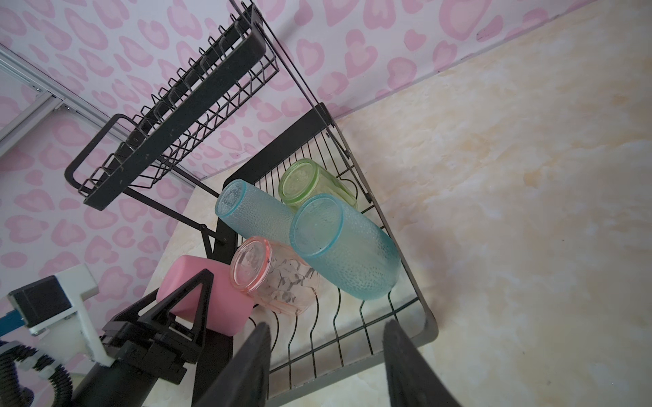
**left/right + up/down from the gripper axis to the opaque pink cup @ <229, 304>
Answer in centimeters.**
left 12.3 cm / down 15.1 cm

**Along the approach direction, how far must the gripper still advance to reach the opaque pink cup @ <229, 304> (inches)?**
5.8 in

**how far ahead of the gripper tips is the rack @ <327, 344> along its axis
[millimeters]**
106 mm

